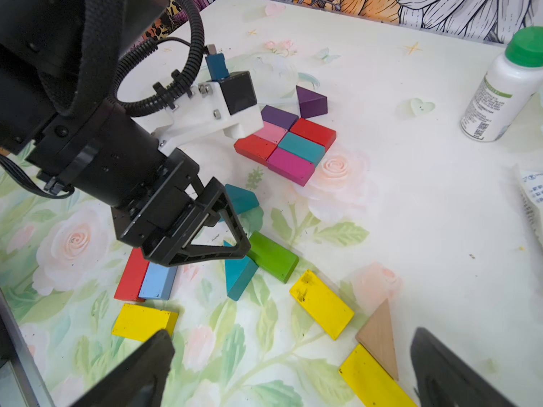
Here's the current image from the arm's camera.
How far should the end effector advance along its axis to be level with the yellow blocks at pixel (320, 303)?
Roughly 4.1 in.
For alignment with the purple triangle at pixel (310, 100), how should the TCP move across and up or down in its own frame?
Right: 1.0 in and up: 2.1 in.
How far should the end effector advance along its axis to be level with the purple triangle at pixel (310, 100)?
Roughly 12.3 in.
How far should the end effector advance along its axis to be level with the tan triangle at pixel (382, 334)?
Roughly 2.8 in.
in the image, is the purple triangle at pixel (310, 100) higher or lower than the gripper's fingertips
Higher.
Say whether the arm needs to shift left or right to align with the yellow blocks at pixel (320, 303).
Right.
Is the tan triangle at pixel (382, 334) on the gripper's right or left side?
Right.
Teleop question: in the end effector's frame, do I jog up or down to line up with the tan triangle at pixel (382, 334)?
Down.
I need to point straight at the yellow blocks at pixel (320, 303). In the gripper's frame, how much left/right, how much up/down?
Right: 1.1 in and down: 3.8 in.
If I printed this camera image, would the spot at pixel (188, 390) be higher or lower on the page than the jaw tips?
Lower.
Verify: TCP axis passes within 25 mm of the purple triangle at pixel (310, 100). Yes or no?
No.
